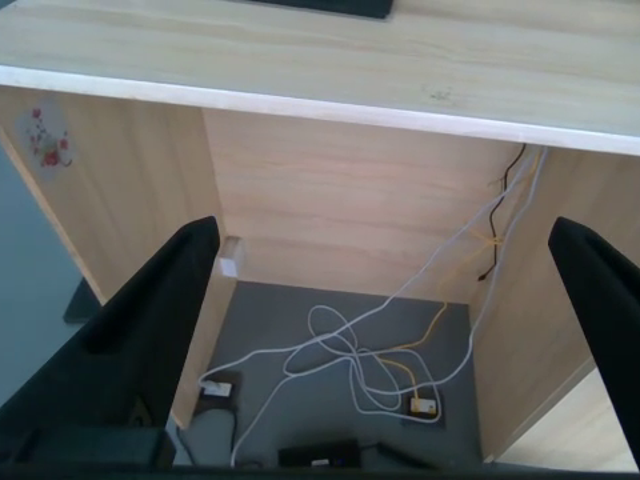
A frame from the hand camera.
46 centimeters — is the point at (x=483, y=434) closer than that to the camera?
a. No
b. Yes
a
Compute the depth of the point at (x=410, y=106) in camera coordinates.
a. 303.3 centimeters
b. 37.3 centimeters
c. 75.0 centimeters
d. 150.8 centimeters
b
What distance separates the point at (x=496, y=307) from the camera?
a. 229.1 centimeters
b. 106.8 centimeters
c. 491.2 centimeters
b
From the camera's point of view, is the point at (x=622, y=99) or the point at (x=416, y=158) farther away?
a. the point at (x=622, y=99)
b. the point at (x=416, y=158)
b
What's the distance from my viewpoint to the point at (x=507, y=38)?
a. 26.6 centimeters
b. 8.1 centimeters
c. 14.7 centimeters
d. 48.1 centimeters
d
